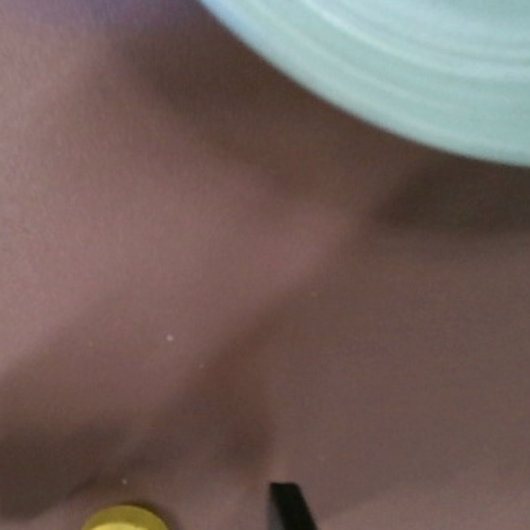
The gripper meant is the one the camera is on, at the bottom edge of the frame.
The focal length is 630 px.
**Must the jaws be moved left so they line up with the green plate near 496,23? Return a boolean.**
False

